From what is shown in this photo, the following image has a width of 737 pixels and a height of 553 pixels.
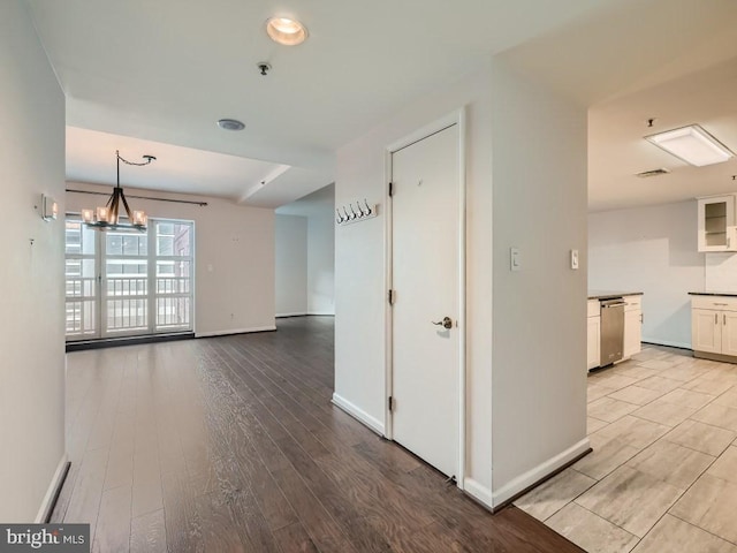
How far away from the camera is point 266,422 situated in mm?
2828

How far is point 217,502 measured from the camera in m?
1.85

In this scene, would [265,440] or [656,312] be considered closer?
[265,440]

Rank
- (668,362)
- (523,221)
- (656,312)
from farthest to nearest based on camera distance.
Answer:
(656,312) → (668,362) → (523,221)

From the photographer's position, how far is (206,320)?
21.4 ft

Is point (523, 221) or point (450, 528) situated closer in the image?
point (450, 528)

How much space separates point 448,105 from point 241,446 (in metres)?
2.70

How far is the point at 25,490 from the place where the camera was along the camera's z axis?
145 centimetres

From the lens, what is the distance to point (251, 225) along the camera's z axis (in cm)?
704

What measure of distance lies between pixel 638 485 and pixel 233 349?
16.9 feet

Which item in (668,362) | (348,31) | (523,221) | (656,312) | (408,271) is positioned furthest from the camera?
(656,312)

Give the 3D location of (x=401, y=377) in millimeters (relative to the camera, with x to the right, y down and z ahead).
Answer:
(239, 733, 2461)

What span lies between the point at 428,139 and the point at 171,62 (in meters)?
1.53

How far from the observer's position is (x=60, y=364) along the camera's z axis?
82.0 inches

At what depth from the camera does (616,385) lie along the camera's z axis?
3793mm

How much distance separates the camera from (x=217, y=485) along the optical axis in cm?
200

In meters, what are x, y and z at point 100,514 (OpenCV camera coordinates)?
(-1.39, 1.24, 1.76)

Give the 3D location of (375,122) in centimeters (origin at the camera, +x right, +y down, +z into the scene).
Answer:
(6, -117, 259)

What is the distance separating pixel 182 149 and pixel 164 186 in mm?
2227

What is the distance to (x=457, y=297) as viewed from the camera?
6.48 feet

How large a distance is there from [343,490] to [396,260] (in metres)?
1.50

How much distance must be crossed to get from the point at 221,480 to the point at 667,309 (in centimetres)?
702

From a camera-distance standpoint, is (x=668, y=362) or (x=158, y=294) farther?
(x=158, y=294)
